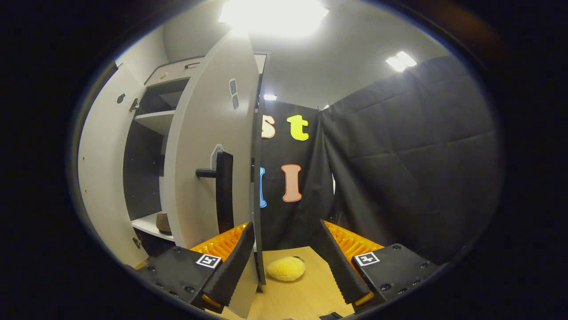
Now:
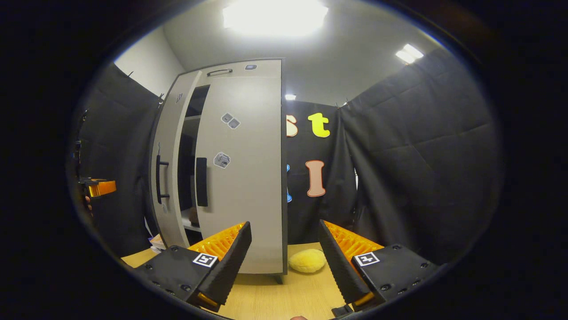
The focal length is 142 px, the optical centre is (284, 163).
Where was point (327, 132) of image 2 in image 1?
[306, 135]
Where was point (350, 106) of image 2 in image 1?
[331, 110]
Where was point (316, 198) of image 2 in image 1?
[291, 203]
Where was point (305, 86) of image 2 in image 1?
[288, 86]
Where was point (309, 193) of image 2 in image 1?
[285, 198]
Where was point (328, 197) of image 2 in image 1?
[304, 202]
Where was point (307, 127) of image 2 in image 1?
[285, 129]
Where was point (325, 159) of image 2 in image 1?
[302, 163]
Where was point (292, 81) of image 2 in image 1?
[275, 81]
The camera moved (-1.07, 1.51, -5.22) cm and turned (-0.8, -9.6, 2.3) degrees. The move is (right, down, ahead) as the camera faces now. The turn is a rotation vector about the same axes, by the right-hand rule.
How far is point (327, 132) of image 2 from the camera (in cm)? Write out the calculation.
Same point in image 1: (306, 135)
Lens distortion: small
Corrected for the turn = (306, 135) rotated by (0.8, 9.6, -2.3) degrees = (330, 130)
Parallax in x = 330 − 327 = 3 px, too small to triangulate
Estimated depth ≈ 130.1 cm
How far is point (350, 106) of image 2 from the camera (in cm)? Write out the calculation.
Same point in image 1: (331, 110)
Lens distortion: too large to triangulate
Estimated depth ≈ 118.5 cm
